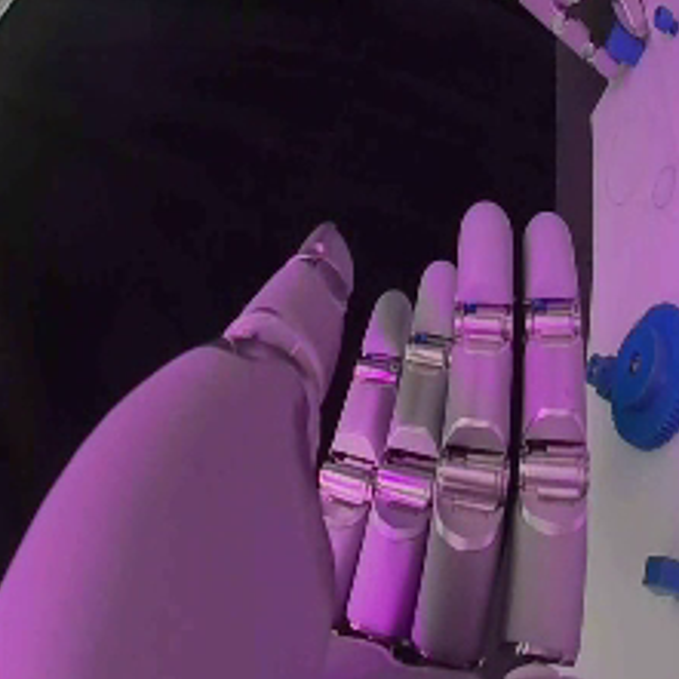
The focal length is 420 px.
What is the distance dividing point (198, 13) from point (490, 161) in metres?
0.666

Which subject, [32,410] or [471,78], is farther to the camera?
[471,78]

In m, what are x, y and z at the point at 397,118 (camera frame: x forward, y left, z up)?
(0.695, -0.108, 0.306)

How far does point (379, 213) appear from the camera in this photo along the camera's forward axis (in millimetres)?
639

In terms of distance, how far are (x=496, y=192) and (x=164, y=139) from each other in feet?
1.923

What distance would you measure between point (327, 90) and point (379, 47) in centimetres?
14.3

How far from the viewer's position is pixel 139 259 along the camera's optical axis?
2.009ft

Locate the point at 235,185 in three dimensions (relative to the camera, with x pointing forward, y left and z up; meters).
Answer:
(0.653, 0.165, 0.203)

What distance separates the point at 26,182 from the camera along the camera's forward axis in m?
0.672

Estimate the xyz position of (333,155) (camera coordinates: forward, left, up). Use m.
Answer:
(0.670, 0.005, 0.243)

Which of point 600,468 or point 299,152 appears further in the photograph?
point 299,152

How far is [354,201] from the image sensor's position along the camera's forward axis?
64.3 centimetres

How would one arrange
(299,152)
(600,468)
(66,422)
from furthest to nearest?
(299,152), (66,422), (600,468)

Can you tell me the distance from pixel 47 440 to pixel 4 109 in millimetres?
734

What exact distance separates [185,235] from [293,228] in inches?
6.75

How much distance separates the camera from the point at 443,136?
701 mm

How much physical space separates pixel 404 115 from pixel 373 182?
5.36 inches

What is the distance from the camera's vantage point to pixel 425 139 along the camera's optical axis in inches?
27.16

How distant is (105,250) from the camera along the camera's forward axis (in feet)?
2.030

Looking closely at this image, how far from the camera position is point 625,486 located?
204 mm

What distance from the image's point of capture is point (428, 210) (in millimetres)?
654

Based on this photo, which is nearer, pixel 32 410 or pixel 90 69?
pixel 32 410

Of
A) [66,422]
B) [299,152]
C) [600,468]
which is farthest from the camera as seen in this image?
[299,152]
